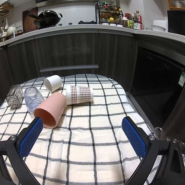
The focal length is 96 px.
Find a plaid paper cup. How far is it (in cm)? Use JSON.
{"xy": [80, 94], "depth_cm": 31.1}
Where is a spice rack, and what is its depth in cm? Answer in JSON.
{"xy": [109, 15], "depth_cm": 92.9}
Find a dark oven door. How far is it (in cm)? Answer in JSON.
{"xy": [156, 83], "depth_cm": 57.0}
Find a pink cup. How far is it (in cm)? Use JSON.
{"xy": [49, 109], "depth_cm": 22.5}
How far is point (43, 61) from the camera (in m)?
0.83
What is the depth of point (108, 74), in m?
0.94
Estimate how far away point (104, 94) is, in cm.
38.5
